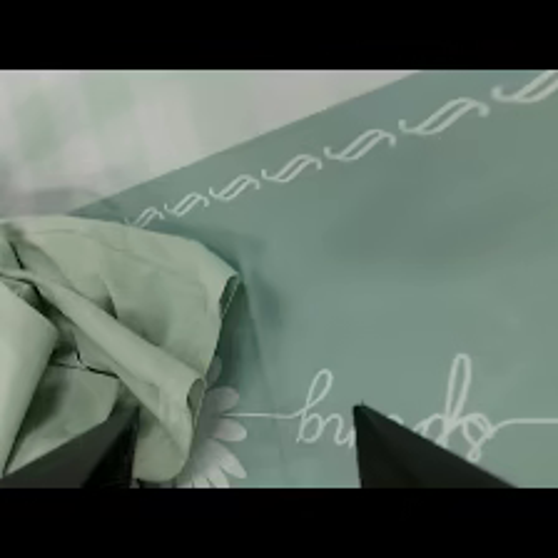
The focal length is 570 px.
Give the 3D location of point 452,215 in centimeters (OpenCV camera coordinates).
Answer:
(8.0, -3.6, 21.8)

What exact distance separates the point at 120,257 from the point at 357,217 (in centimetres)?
14.7

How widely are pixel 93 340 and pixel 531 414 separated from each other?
0.231m

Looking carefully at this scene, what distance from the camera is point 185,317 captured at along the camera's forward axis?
12.22 inches

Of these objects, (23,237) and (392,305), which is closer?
(392,305)

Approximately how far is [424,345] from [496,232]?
2.05 inches

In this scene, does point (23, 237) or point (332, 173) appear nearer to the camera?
point (332, 173)

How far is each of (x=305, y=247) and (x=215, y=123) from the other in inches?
3.07

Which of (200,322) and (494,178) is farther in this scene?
(200,322)

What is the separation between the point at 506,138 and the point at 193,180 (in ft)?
0.500

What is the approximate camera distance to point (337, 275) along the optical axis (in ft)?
0.830

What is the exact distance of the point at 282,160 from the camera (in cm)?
26.0

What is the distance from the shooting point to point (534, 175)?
0.198 m

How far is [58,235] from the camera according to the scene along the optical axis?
0.349 m

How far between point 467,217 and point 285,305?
0.093 m

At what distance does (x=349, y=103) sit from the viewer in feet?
0.768

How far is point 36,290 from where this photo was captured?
1.194 feet

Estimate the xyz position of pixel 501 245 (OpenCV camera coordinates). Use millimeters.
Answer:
(95, -24, 209)

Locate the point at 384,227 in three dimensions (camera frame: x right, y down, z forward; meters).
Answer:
(0.059, -0.034, 0.236)

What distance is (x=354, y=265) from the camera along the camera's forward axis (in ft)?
0.811

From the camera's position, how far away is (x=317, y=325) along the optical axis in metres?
0.264
